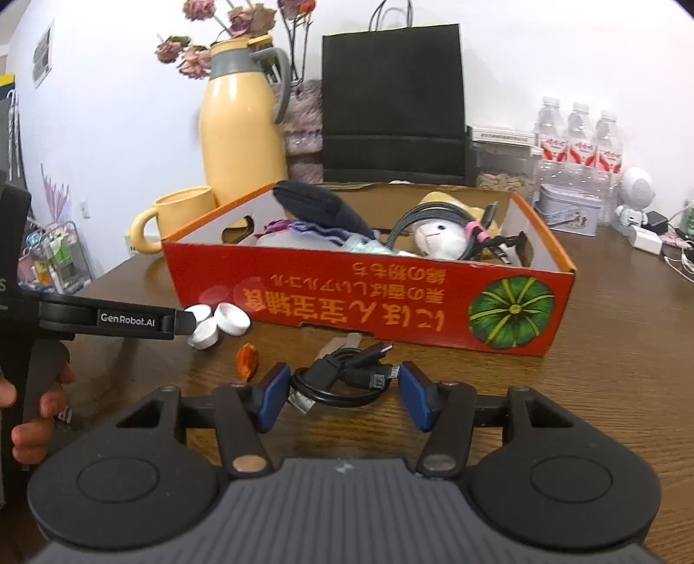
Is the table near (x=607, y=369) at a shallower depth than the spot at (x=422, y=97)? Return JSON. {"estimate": true}
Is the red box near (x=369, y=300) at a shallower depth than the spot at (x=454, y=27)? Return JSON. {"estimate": true}
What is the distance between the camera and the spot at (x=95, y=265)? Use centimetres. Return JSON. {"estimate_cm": 131.3}
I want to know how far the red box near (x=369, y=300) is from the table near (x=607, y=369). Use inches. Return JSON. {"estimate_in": 7.6}
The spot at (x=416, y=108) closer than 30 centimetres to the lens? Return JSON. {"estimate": false}
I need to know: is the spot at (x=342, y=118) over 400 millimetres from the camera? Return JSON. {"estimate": true}
